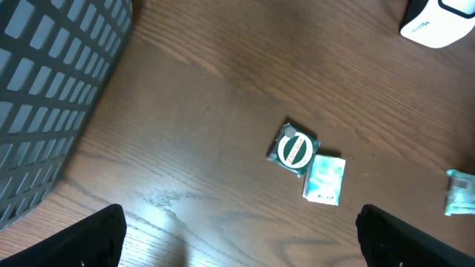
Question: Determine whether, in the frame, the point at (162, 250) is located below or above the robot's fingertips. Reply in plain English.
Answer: In the frame, the point at (162, 250) is below the robot's fingertips.

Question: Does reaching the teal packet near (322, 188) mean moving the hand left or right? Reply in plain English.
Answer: To line up with the teal packet near (322, 188), the gripper must shift right.

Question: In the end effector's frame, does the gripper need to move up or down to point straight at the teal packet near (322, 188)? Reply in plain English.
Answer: In the gripper's frame, the vertical direction toward the teal packet near (322, 188) is down.

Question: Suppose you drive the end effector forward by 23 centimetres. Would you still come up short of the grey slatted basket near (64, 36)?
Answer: no

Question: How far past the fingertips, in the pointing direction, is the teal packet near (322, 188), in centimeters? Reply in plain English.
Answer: The forward distance from the fingertips along the gripper's axis to the teal packet near (322, 188) is 23.1 centimetres.

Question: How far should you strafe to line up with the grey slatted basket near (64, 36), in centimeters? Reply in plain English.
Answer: The sideways correction needed to align the end effector with the grey slatted basket near (64, 36) is 15.4 centimetres left.

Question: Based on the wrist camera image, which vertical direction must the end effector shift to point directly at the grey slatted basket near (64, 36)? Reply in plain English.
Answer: In the gripper's camera frame, the direction toward the grey slatted basket near (64, 36) is up.

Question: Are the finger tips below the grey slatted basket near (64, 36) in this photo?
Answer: Yes.

